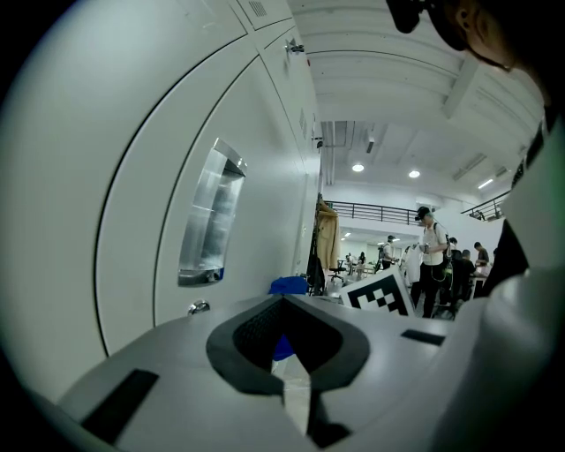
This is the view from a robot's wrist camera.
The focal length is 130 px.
Question: Determine whether the cloth at [289, 285] or the recessed handle at [209, 217] is closer to the camera.
Answer: recessed handle

Question: Between point [262, 105] and point [372, 126], which is at greater depth?
Answer: point [372, 126]

Question: At what distance from the camera does point [309, 311] appear in centimeters?
Answer: 7.7

